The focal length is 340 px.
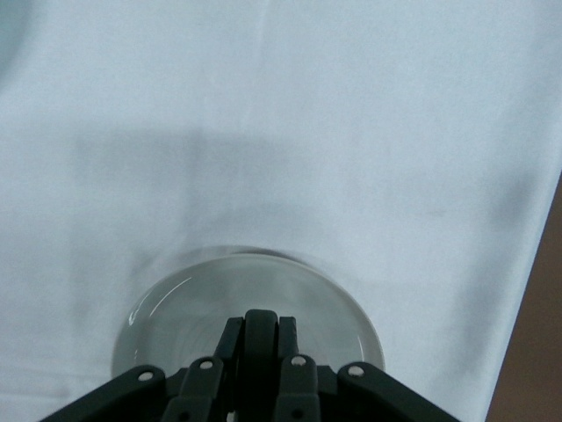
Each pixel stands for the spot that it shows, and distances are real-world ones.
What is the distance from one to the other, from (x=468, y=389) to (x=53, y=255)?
1.029 ft

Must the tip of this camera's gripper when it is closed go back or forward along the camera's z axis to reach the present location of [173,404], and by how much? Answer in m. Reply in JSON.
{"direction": "back", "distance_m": 0.074}

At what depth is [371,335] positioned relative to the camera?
0.23 meters

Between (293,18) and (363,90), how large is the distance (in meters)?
0.06

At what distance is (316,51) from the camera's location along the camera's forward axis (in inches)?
8.12

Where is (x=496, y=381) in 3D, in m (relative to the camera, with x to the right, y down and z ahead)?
(0.158, 0.125, 0.249)

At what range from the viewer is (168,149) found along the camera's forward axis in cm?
21.8

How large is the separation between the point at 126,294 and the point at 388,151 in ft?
0.66

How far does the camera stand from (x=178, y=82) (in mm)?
210

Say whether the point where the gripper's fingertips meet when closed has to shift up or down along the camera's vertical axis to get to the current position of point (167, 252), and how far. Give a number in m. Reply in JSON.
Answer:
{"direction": "up", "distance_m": 0.032}

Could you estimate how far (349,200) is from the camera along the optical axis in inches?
8.80

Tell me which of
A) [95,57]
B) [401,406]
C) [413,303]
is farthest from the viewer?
[413,303]

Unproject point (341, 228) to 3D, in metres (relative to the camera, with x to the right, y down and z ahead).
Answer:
(0.039, 0.011, 0.228)

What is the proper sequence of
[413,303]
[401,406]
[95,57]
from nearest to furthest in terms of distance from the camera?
[401,406], [95,57], [413,303]

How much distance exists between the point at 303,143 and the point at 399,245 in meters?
0.09

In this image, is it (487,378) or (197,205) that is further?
(487,378)

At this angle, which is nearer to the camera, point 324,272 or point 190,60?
point 190,60

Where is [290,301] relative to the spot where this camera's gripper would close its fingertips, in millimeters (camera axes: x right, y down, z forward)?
(15, -1, 62)

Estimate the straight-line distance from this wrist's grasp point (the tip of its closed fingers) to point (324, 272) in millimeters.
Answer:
82

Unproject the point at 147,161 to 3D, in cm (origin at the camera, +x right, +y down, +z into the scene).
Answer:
(-8.8, -3.3, 22.0)

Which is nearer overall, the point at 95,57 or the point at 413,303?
the point at 95,57

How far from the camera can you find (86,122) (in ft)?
0.71

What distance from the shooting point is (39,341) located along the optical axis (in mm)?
245

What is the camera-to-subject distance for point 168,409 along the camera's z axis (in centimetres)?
8.8

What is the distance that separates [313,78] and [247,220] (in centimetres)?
9.9

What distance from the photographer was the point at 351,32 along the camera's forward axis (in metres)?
0.20

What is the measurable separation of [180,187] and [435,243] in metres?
0.17
